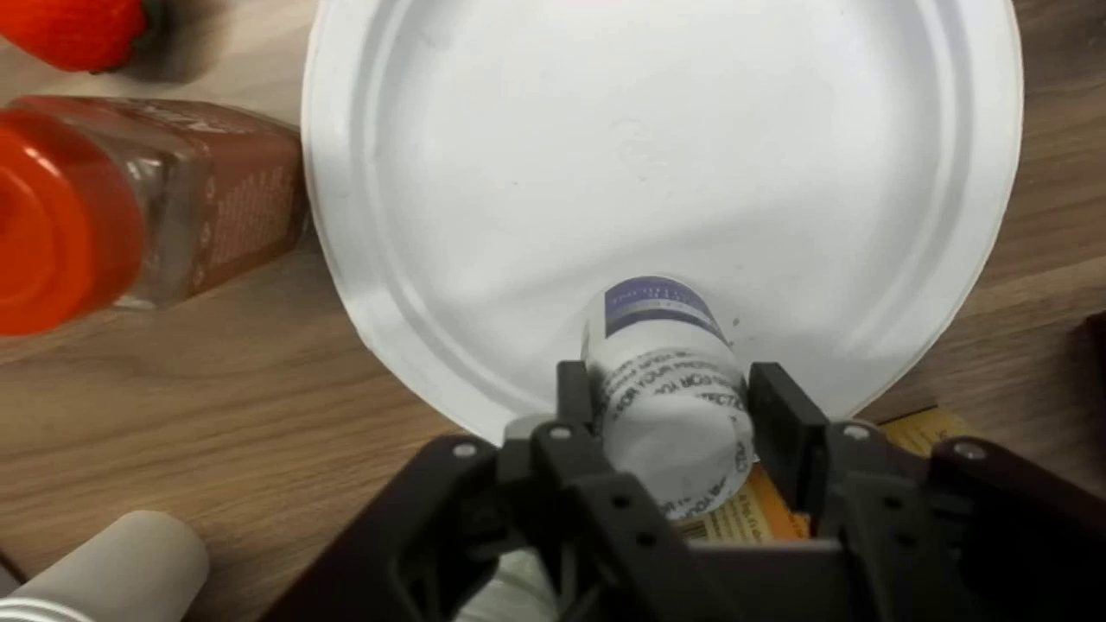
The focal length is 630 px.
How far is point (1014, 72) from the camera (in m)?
0.184
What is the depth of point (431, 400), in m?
0.225
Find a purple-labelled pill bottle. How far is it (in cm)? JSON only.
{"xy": [669, 393], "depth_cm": 14.8}
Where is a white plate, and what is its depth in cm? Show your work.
Location: (674, 155)
Endpoints: (314, 221), (1001, 221)
Apparent size = 1001 - 314 = 687 px
Actual size ≈ 21.6 cm
Depth = focal length × actual size / apparent size = 630 × 21.6 / 687 = 19.8 cm
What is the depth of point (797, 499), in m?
0.138
